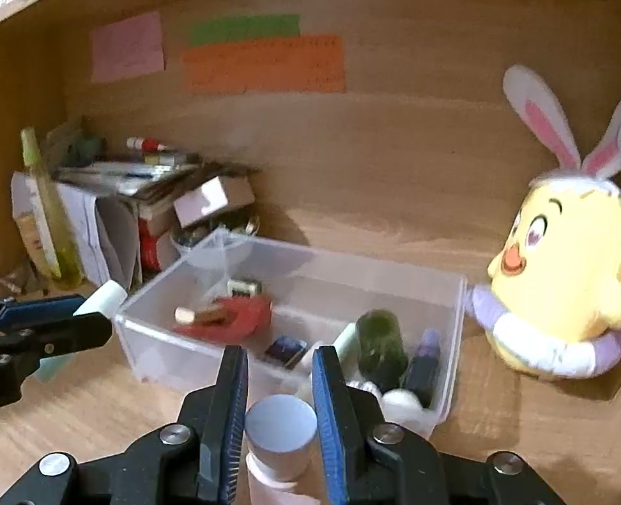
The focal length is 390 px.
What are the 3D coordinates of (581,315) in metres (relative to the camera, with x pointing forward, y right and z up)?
(0.242, 0.204, -0.045)

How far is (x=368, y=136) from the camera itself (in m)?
0.411

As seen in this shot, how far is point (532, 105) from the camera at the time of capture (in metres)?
0.306

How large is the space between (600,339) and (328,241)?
1.083 feet

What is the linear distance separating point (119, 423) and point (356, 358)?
0.211 meters

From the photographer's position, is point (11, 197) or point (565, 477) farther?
point (11, 197)

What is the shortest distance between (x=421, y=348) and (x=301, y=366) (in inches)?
4.13

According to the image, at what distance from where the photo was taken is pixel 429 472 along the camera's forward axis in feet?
0.204

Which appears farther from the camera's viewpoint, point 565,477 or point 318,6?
point 318,6

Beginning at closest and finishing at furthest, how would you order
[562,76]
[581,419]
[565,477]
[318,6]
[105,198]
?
1. [565,477]
2. [581,419]
3. [562,76]
4. [318,6]
5. [105,198]

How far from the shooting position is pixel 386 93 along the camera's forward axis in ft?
1.252

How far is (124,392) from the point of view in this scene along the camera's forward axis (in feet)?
1.012

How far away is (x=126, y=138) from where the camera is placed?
524 mm

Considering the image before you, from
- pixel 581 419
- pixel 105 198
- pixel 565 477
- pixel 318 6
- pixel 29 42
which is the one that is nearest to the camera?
pixel 565 477

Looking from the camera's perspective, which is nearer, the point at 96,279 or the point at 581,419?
the point at 581,419

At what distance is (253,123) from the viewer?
45.0 cm

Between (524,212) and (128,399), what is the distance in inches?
14.93

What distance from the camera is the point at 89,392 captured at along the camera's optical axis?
0.303m

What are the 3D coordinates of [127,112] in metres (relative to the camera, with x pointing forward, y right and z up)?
(0.503, -0.261, 0.207)

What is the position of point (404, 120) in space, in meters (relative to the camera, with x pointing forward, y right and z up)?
(0.388, 0.100, 0.137)

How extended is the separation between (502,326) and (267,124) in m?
0.332

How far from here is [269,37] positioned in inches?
15.44

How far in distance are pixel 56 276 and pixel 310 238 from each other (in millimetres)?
342
